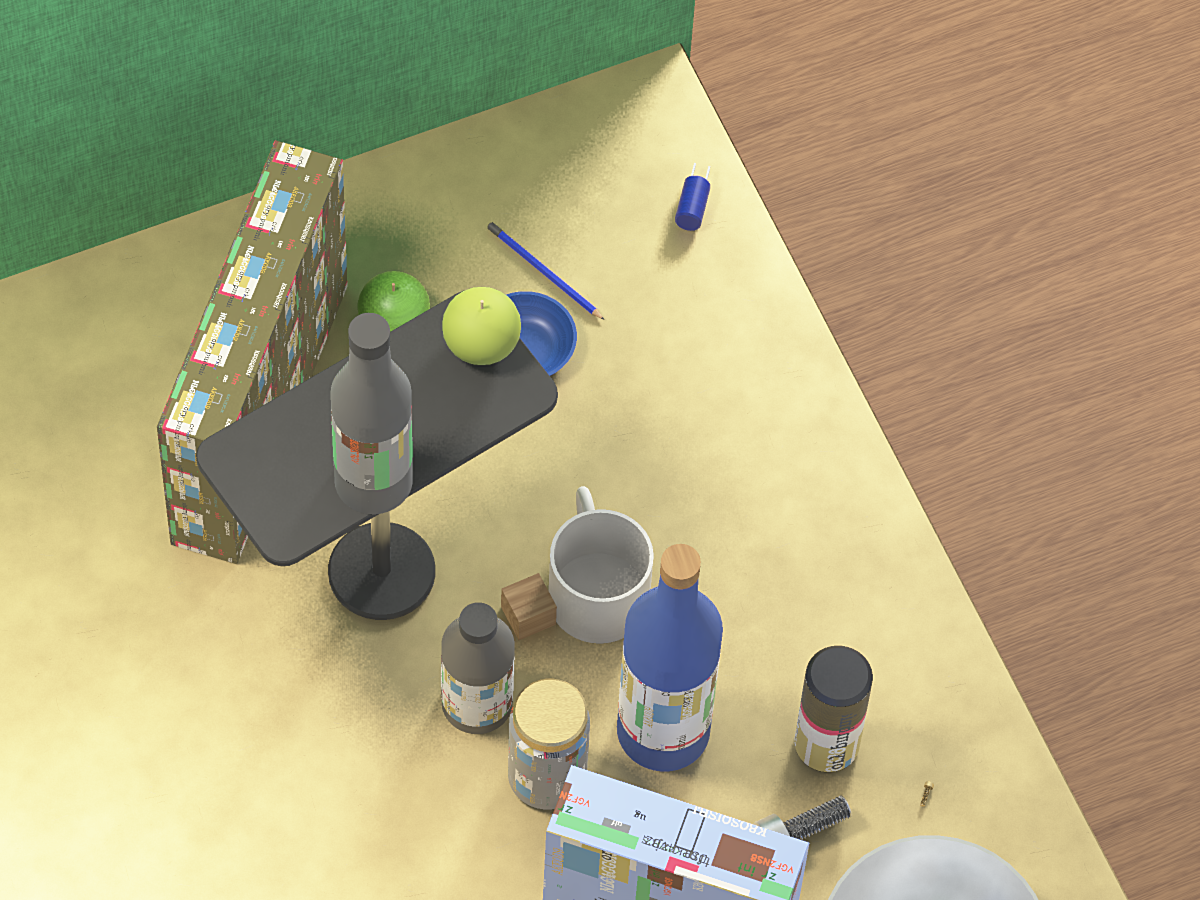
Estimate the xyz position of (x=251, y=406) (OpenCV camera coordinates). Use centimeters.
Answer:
(-27.7, -3.5, 357.8)

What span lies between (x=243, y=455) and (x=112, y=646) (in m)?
0.285

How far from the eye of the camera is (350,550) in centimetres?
370.9

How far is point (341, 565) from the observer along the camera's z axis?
370.2 cm

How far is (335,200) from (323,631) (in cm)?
35.2

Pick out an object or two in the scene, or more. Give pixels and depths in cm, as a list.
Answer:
- pencil (544, 269): 384.2 cm
- cube (528, 606): 366.1 cm

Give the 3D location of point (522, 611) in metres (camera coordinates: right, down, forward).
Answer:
(-0.063, 0.131, 3.659)

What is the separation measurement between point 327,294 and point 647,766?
0.485 meters

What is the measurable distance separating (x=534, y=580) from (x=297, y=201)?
1.192ft

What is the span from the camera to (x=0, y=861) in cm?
357.8

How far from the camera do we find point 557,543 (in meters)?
3.651

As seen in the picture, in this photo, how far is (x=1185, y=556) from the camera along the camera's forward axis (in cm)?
479.3

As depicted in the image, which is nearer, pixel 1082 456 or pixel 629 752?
pixel 629 752

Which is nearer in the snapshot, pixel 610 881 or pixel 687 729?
pixel 610 881

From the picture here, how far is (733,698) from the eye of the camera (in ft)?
12.024

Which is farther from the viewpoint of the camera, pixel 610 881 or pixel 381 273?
pixel 381 273

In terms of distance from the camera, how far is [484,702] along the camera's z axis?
3590 millimetres

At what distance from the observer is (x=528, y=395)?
11.476 ft
